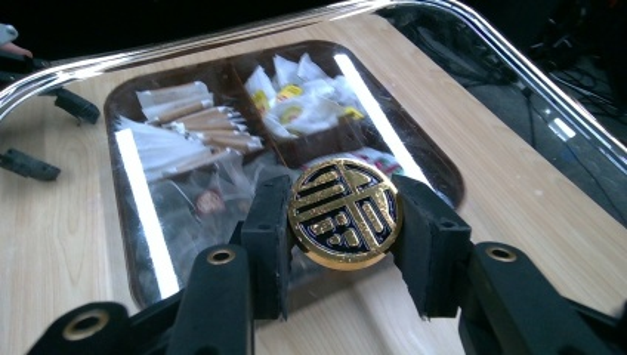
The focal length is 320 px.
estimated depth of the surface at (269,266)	7 centimeters
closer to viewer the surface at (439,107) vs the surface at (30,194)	the surface at (30,194)
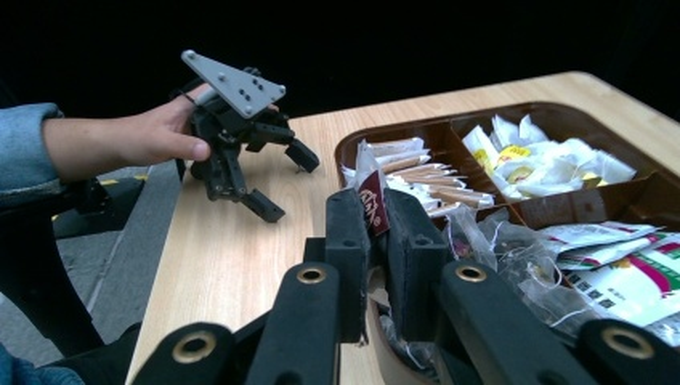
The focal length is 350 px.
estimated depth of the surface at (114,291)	113 centimeters
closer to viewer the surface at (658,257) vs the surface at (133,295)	the surface at (658,257)
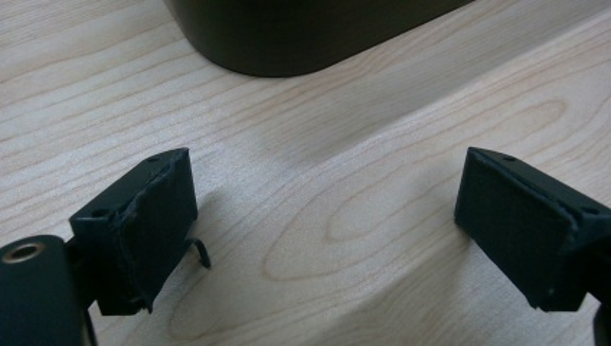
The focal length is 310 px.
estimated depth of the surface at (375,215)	10 centimeters
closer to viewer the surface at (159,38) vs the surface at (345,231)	the surface at (345,231)
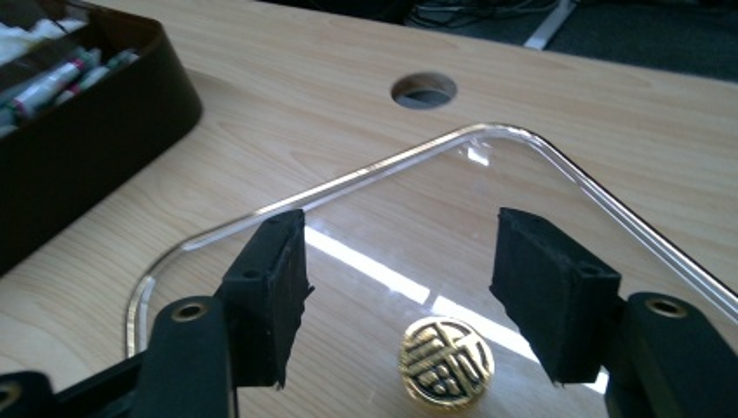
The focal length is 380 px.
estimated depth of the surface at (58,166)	22 centimeters
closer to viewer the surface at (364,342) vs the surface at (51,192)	the surface at (364,342)
